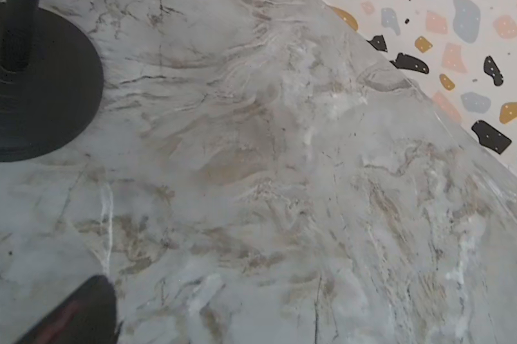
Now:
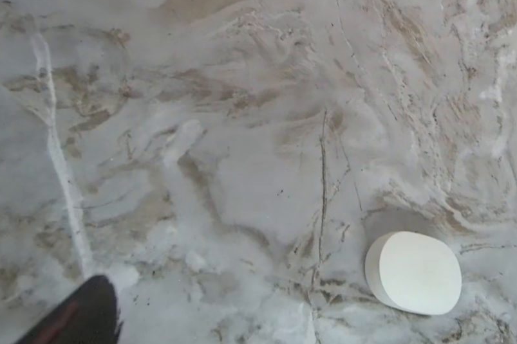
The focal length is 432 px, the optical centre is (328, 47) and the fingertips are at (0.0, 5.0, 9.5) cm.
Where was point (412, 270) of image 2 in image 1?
out of view
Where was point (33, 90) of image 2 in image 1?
[96, 233]
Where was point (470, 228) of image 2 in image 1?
out of view
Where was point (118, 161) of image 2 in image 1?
[152, 306]
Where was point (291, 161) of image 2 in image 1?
[290, 321]
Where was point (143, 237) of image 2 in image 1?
out of view
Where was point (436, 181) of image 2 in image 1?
out of view
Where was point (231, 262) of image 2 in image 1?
out of view
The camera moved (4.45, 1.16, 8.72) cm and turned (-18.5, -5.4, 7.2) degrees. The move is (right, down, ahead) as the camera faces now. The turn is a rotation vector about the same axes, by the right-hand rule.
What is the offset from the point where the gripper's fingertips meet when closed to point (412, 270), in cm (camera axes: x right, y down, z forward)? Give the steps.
In image 1: out of view, so can't triangulate
Estimated depth: about 26.0 cm
Right of the camera: about 5.1 cm
Down from the camera: about 12.6 cm
Offset = (right, down, depth) - fingertips = (5.1, 12.6, 26.0) - (0.0, 5.0, 9.5) = (5.1, 7.6, 16.5) cm
Between the fingers? no
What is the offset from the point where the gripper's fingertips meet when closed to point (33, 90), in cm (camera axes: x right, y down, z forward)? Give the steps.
In image 1: (96, 233)
Lens distortion: small
With the camera's turn undone = (96, 233) rotated by (18.5, 5.4, -7.2) degrees = (177, 101)
Parallax in x = 177 - 33 = 144 px
Pixels from centre = 177 - 328 = -151 px
Depth = (focal length * move right - pixels from centre * move ahead) / parallax = (432 * 4.45 - (-151) * 8.72) / 144 = (1922.4 - (-1316.72)) / 144 = 3239.12 / 144 = 22.5 cm
Right of the camera = (x - centre x) * depth / focal length = (33 - 328) * 22.5 / 432 = -15.4 cm
Down from the camera = (y - centre y) * depth / focal length = (90 - 47) * 22.5 / 432 = 2.2 cm
Offset = (right, down, depth) - fingertips = (-15.4, 2.2, 22.5) - (0.0, 5.0, 9.5) = (-15.4, -2.8, 13.0) cm
Between the fingers? no
